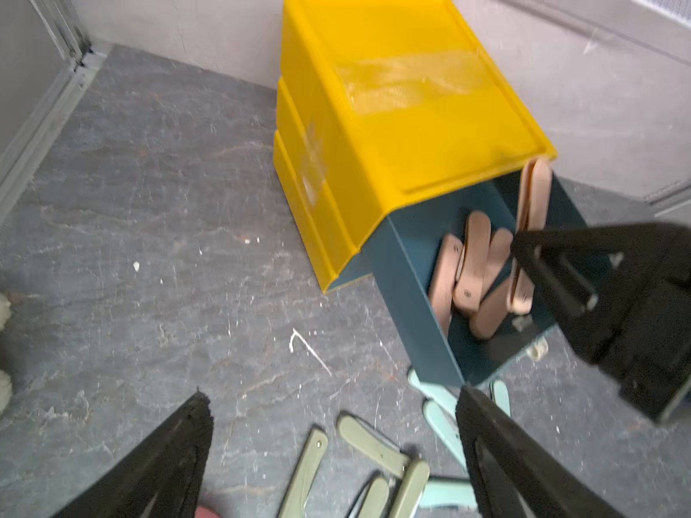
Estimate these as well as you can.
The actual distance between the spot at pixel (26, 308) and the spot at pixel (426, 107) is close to 17.4 inches.
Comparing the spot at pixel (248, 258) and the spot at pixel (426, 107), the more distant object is the spot at pixel (248, 258).
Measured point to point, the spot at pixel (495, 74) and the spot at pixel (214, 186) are 14.0 inches apart.
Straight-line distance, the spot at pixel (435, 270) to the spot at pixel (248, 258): 9.4 inches.
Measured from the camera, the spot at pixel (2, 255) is 12.1 inches away.
